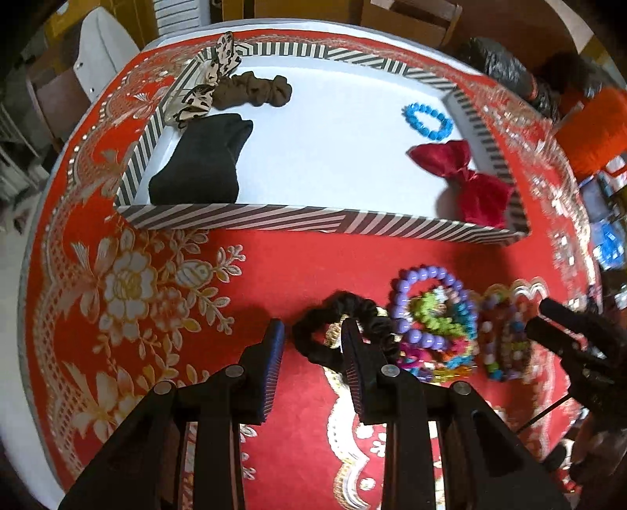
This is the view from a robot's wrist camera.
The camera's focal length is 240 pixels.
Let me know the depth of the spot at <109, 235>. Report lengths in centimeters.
13.9
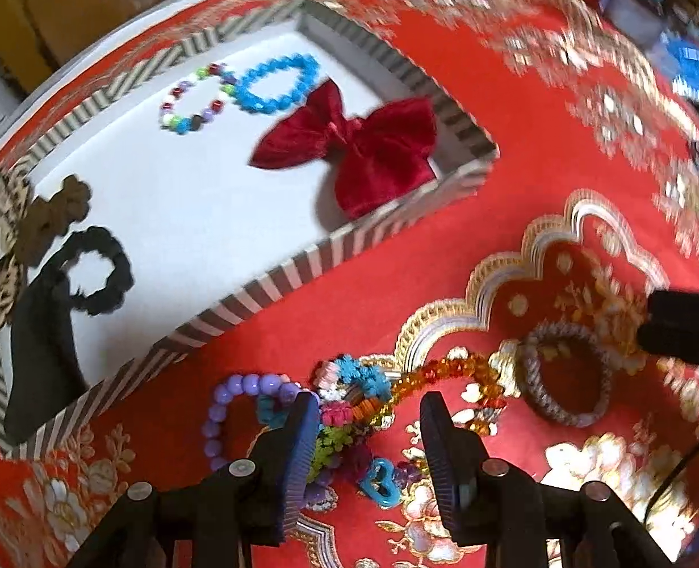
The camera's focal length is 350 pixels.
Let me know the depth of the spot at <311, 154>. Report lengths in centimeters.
19.0
